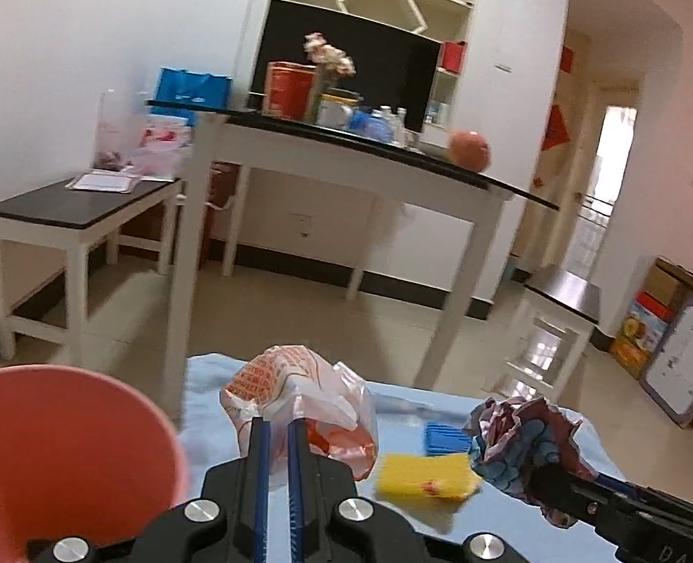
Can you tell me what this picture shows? It shows a robot gripper at a crumpled plastic bag on a light blue cloth, with a tall dark-topped table and stools in the room behind.
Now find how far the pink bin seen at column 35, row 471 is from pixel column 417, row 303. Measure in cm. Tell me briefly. I'd say 207 cm.
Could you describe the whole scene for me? This is a tiled room in a home, seen tilted from just behind a black gripper. Crumpled wrappers and a yellow item lie on a light blue cloth beside a large reddish-pink bin. Behind them are a tall table holding flowers and containers, some stools, and a bright doorway on the right.
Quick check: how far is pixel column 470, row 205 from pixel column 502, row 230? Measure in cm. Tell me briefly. Approximately 145 cm.
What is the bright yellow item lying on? The yellow item is lying on the light blue cloth.
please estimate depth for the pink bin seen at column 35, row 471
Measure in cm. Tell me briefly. Around 28 cm.
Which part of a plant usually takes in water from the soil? The roots
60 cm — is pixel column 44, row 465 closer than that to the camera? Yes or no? Yes.
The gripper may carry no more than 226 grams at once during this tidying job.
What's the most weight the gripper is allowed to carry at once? 226 grams
